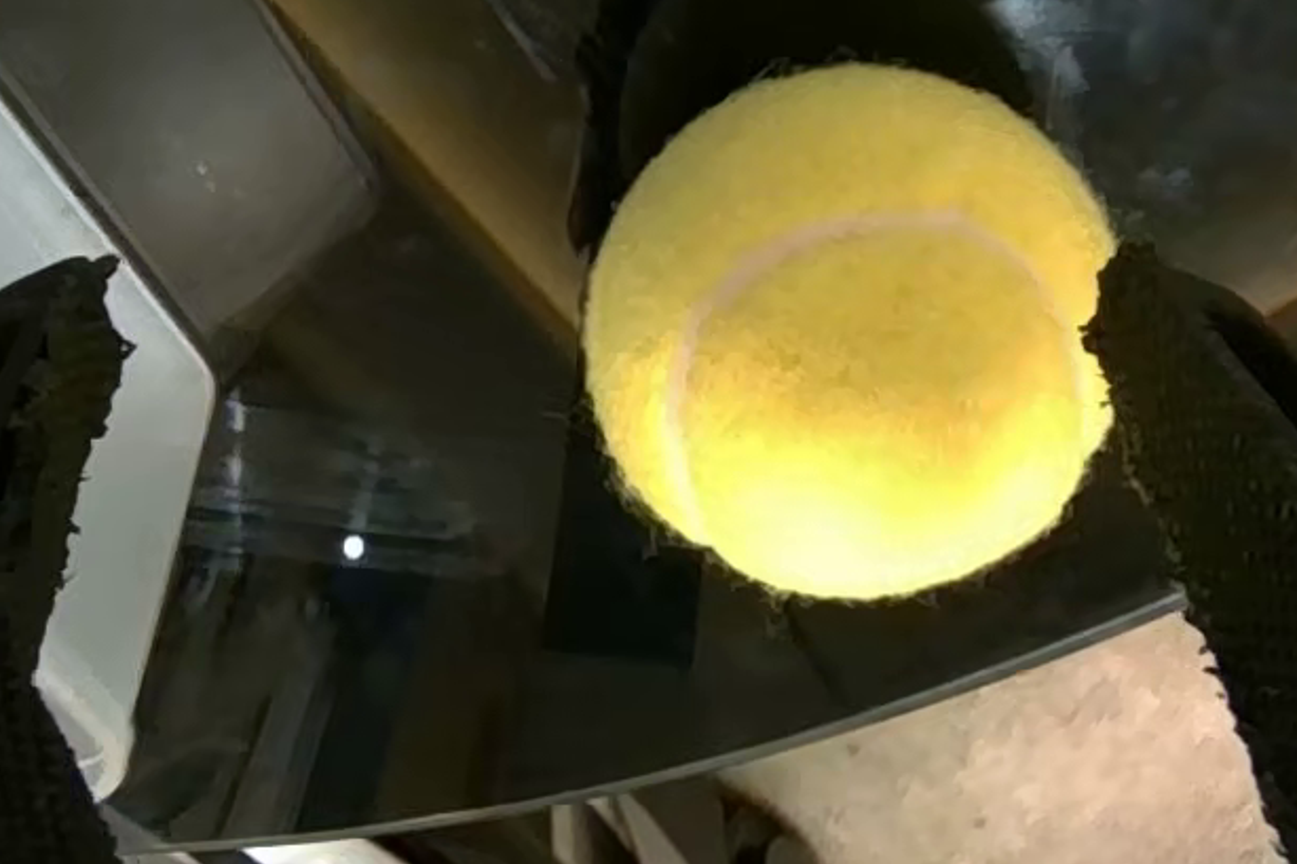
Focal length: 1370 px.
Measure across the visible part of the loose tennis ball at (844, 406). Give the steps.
Physical span ≈ 6.3 cm
Opposite edges: (840, 601), (853, 62)
Span in the image = √((853 - 840)² + (601 - 62)²) = 539 px
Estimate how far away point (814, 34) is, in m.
0.186
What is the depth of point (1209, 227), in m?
0.192
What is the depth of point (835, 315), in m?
0.145
